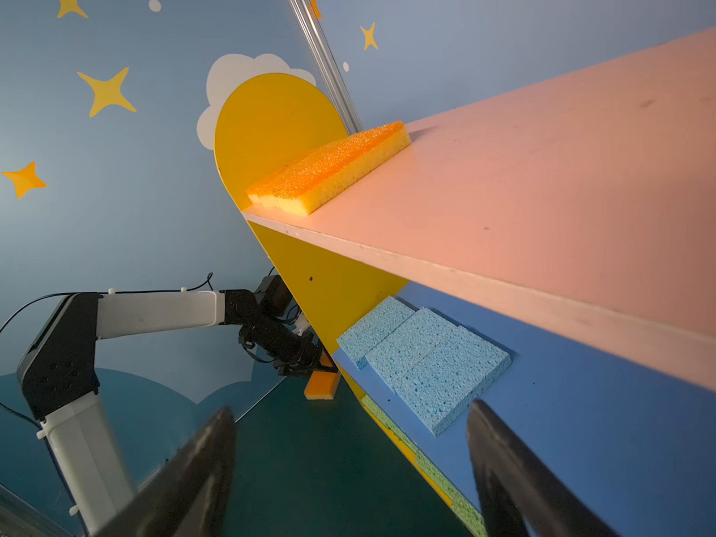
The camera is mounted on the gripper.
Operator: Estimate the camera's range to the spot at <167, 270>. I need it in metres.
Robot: About 0.659 metres
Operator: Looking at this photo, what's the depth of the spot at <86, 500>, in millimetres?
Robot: About 368 millimetres
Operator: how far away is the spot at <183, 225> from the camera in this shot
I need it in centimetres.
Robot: About 65.7 centimetres
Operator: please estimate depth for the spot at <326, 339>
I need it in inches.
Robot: About 20.2 inches
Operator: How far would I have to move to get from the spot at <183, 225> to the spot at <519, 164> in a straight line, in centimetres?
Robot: About 70.2 centimetres
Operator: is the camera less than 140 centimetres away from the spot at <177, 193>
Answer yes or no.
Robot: Yes
